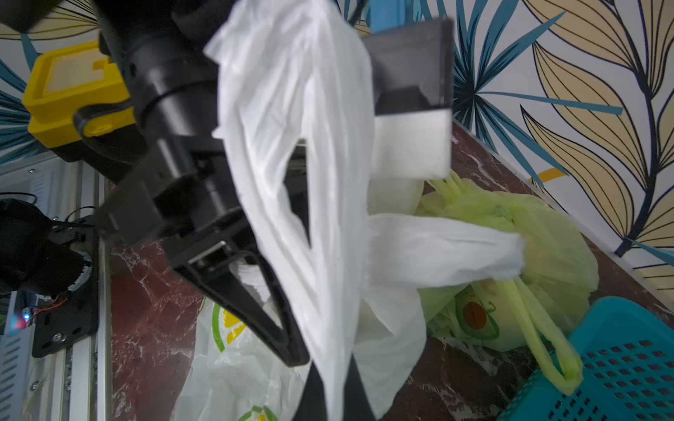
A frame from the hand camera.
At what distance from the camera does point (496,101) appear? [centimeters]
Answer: 47.3cm.
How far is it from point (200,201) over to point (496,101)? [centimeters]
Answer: I get 57.4cm.
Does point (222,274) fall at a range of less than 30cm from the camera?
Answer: yep
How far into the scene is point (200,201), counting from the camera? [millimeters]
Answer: That's 86mm.
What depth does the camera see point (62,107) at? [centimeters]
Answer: 31.8cm, roughly.
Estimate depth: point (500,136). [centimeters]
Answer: Maybe 49.2cm.
